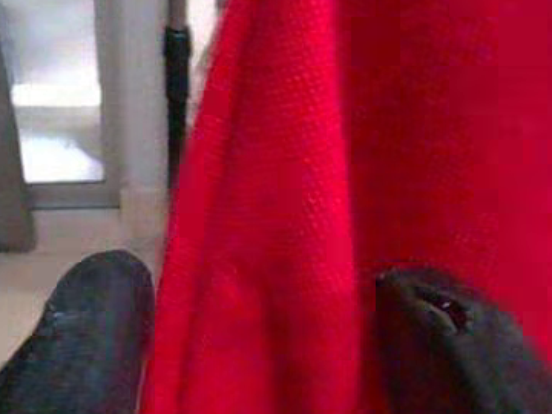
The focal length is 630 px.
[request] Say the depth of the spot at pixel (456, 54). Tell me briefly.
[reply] Roughly 0.095 m.
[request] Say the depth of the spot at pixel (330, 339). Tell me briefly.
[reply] Roughly 0.100 m.
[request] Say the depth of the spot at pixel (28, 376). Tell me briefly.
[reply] Roughly 0.061 m.
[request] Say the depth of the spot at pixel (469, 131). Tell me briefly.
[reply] Roughly 0.098 m.
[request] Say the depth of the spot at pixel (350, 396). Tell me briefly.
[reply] Roughly 0.101 m.
